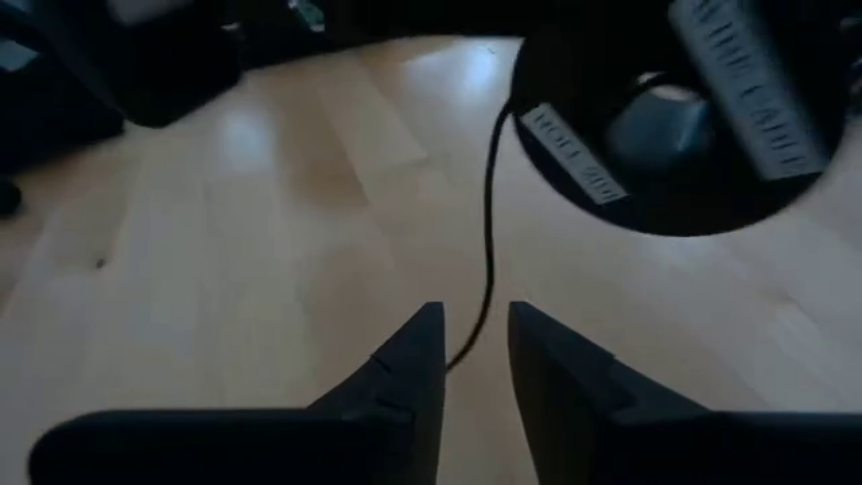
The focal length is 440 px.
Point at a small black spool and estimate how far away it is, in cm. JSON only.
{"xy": [698, 190], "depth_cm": 9.6}
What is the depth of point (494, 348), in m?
0.157
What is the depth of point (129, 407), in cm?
15.3
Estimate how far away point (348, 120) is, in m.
0.306
